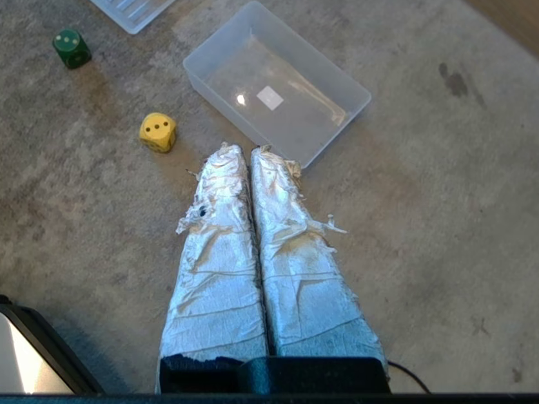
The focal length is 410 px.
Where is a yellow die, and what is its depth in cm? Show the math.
Pixel: (158, 131)
Edges: (141, 123), (175, 140)
Span in pixels = √((175 − 141)² + (140 − 123)²) = 38 px
Physical span ≈ 6.2 cm
Distance from the camera = focal length × physical span / span in pixels = 410 × 6.2 / 38 = 66.9 cm
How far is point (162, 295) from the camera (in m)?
0.654
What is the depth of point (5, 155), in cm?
71.2
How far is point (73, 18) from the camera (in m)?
0.782
